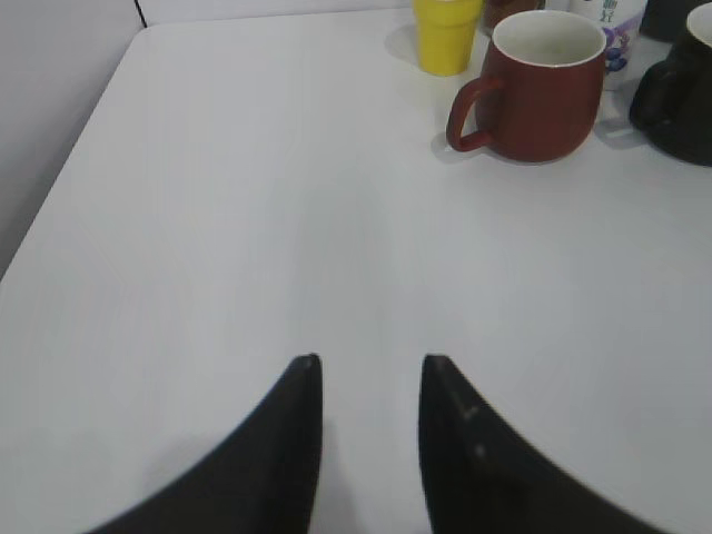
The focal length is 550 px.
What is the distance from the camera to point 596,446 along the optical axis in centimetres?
27.7

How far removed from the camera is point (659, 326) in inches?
12.59

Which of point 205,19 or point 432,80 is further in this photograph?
point 205,19

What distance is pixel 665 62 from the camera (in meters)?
0.385

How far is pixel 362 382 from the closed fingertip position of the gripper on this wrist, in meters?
0.194

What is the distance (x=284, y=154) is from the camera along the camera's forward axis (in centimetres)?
45.3

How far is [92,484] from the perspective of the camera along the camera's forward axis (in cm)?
28.4

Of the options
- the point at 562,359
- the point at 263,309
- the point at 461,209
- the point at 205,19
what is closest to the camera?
the point at 562,359

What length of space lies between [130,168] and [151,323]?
0.539ft

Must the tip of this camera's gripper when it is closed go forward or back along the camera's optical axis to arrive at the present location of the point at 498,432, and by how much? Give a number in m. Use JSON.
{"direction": "back", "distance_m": 0.034}

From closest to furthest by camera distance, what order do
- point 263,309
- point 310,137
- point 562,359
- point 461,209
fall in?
1. point 562,359
2. point 263,309
3. point 461,209
4. point 310,137

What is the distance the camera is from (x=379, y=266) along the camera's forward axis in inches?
14.36

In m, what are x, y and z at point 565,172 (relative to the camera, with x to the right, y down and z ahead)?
(0.157, -0.057, 0.412)

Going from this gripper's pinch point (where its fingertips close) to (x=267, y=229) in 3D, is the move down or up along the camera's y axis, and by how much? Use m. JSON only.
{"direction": "up", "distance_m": 0.049}

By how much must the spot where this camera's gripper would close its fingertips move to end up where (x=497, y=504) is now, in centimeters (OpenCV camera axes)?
(1.5, -0.4, -5.3)

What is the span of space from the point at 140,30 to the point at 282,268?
0.399 m

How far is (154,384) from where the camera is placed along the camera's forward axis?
1.046ft

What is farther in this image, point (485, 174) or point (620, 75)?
point (620, 75)

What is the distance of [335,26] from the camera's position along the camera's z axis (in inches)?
23.32

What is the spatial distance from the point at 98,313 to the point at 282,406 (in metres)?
0.306

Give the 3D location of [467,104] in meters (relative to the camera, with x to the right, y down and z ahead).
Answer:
(0.078, -0.102, 0.386)

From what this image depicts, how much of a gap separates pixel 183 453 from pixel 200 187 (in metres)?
0.212

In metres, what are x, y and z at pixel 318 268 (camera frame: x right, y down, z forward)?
(-0.025, 0.014, 0.367)

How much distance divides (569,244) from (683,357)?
9.6 cm

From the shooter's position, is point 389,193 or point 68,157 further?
point 68,157

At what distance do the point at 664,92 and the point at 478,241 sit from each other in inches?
6.51

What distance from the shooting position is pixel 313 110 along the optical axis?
491 millimetres
